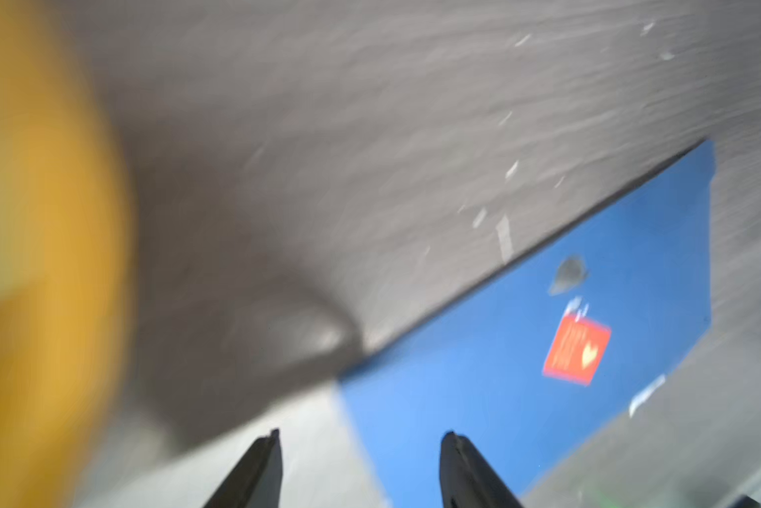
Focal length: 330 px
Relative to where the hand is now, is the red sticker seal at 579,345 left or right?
Right

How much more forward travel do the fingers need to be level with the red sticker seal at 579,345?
Roughly 65 millimetres

